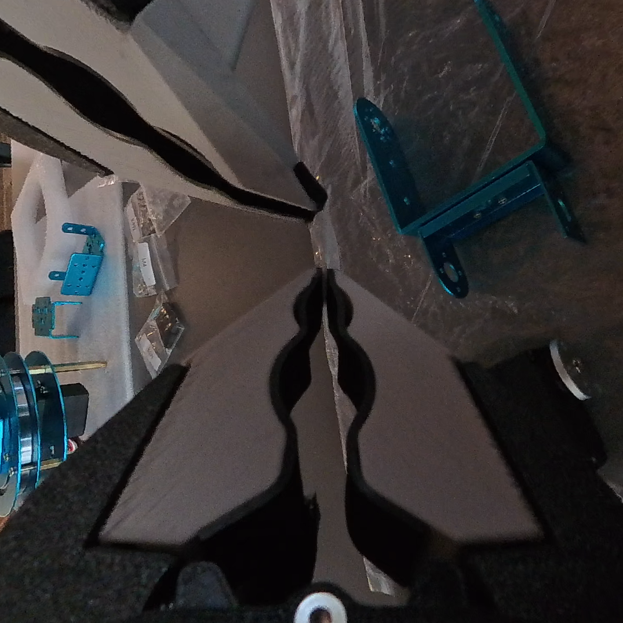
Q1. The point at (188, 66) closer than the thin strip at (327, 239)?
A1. yes

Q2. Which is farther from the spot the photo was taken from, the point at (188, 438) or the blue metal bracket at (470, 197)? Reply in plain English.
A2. The blue metal bracket at (470, 197) is more distant.

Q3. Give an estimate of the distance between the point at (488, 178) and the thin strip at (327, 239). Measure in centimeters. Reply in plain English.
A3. Best guess: 9.4 centimetres.

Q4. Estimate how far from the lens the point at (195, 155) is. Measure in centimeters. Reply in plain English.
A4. Roughly 13.5 centimetres.

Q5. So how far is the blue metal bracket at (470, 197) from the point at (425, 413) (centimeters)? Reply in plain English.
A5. Close to 9.2 centimetres.

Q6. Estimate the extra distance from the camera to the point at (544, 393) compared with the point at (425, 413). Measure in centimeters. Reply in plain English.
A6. Close to 5.4 centimetres.

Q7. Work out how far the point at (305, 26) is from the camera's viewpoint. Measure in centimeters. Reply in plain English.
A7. About 23.5 centimetres.

